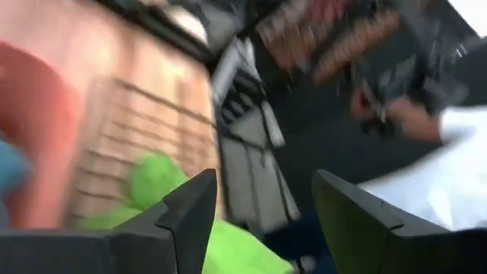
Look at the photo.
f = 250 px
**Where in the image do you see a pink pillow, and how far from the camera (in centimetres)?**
pink pillow not found

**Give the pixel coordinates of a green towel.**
(152, 186)

